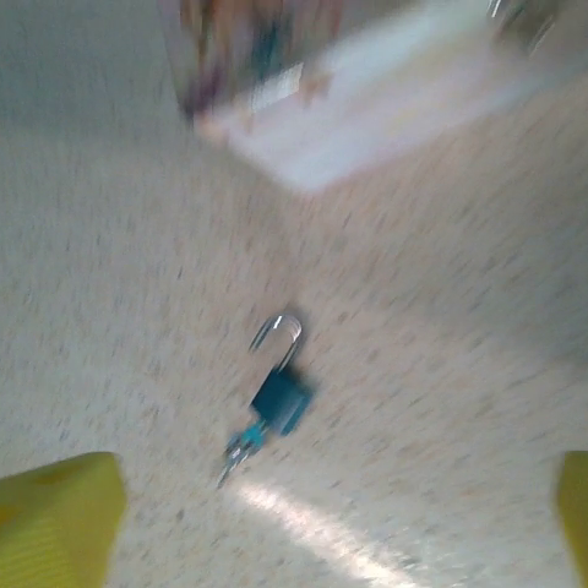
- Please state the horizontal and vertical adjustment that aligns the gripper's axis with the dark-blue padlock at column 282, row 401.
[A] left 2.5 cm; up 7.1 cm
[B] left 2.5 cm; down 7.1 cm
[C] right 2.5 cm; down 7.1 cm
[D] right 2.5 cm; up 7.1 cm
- B
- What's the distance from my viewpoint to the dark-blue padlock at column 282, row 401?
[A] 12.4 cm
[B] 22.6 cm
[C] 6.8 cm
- B
